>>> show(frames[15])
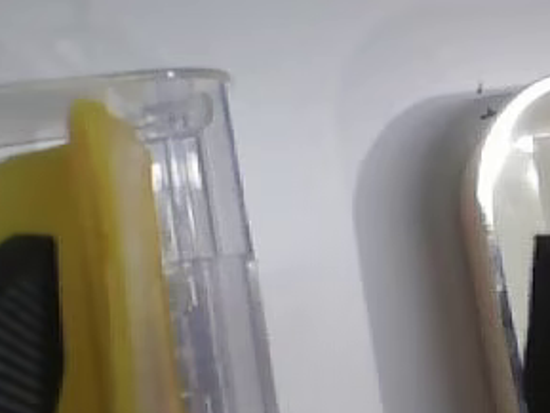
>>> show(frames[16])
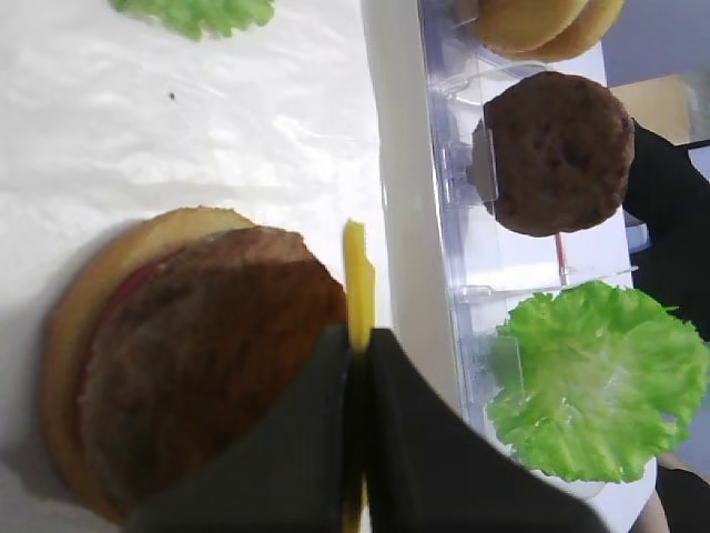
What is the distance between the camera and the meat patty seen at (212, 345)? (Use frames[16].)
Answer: 5.3 in.
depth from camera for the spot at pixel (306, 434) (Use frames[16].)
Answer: 3.0 in.
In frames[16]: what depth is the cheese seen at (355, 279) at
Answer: 4.8 in.
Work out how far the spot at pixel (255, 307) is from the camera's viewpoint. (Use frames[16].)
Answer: 5.7 in.
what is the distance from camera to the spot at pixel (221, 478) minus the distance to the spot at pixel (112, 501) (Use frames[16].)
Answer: -2.4 in.
